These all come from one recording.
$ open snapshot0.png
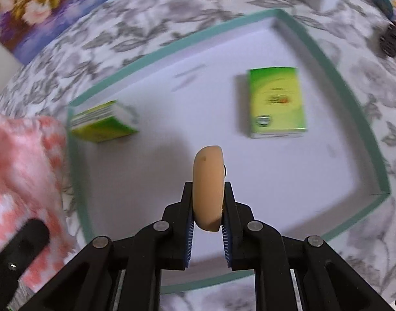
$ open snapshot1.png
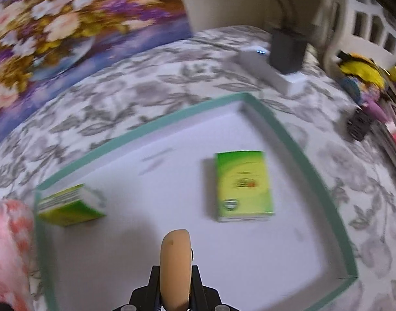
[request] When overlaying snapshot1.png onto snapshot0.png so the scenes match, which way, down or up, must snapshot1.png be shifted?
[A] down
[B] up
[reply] [B] up
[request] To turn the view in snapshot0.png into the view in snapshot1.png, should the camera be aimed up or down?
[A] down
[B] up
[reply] [B] up
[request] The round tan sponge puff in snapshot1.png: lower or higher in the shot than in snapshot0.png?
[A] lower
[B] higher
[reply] [A] lower
